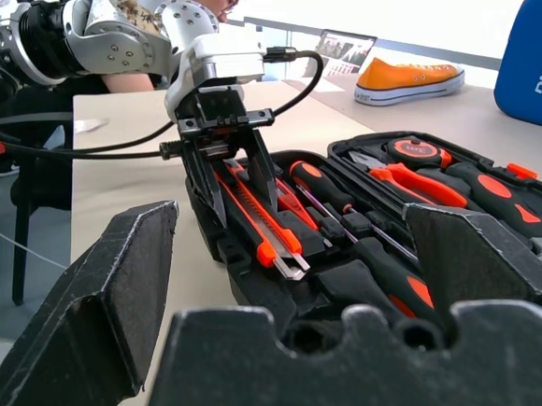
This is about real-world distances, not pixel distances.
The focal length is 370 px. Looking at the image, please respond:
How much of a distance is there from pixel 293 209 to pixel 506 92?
0.507 metres

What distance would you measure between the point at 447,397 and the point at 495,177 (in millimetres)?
380

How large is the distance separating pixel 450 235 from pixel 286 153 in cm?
32.5

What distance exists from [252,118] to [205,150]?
0.044 m

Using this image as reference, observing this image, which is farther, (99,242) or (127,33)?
(127,33)

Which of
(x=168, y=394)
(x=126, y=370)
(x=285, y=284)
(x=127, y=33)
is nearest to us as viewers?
(x=168, y=394)

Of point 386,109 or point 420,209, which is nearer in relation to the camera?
point 420,209

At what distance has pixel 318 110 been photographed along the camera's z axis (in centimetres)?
62.1

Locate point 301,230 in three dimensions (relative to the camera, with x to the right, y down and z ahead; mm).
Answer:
(23, 20, 278)

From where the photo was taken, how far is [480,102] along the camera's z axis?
680mm

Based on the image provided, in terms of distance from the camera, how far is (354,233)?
0.945 ft

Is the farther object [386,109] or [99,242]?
[386,109]

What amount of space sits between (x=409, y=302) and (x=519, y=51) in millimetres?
553

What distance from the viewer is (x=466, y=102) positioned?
679 millimetres

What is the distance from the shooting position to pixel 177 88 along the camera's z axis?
0.263 metres

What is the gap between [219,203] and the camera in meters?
0.256

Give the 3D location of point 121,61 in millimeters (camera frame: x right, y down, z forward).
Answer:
(-126, -120, 304)

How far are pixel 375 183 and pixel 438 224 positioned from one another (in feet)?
0.861

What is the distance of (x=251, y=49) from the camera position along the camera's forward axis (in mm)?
240

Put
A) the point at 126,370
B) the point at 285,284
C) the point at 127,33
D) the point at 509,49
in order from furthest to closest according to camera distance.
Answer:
the point at 509,49 → the point at 127,33 → the point at 285,284 → the point at 126,370

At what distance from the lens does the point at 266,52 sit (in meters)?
0.252

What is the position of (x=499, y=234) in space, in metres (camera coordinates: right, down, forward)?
(0.043, 0.006, 0.069)

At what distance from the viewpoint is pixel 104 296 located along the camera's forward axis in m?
0.058
